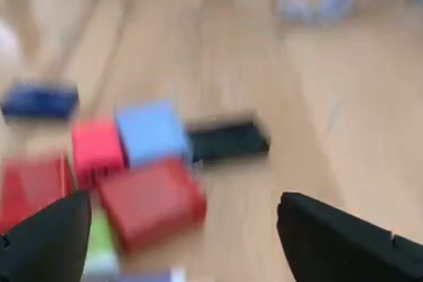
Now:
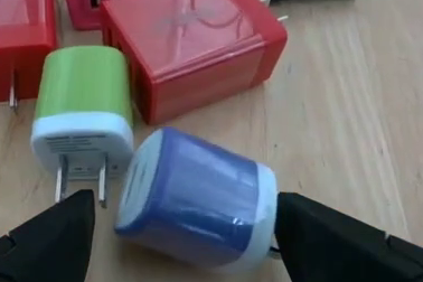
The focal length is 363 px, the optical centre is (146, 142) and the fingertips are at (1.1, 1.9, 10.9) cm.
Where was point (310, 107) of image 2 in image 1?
[232, 239]
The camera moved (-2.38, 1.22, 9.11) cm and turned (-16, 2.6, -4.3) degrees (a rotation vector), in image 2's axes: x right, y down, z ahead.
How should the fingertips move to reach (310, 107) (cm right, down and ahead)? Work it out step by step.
Match in image 1: (232, 239)
Lens distortion: small
Without the rotation = (232, 239) rotated by (16, -2.6, 4.3) degrees = (209, 140)
Disparity in x = 209 - 310 = -101 px
Pixels from centre = 209 - 146 = 63 px
Depth = (focal length * move right - pixels from centre * move ahead) / disparity = (363 * (-2.38) - 63 * 9.11) / (-101) = (-863.94 - 573.93) / (-101) = -1437.87 / (-101) = 14.2 cm
Right of the camera = (x - centre x) * depth / focal length = (310 - 146) * 14.2 / 363 = 6.4 cm
Down from the camera = (y - centre y) * depth / focal length = (107 - 142) * 14.2 / 363 = -1.4 cm
Offset = (right, down, depth) - fingertips = (6.4, -1.4, 14.2) - (1.1, 1.9, 10.9) = (5.3, -3.3, 3.3) cm
Is that point where the fingertips would close? no
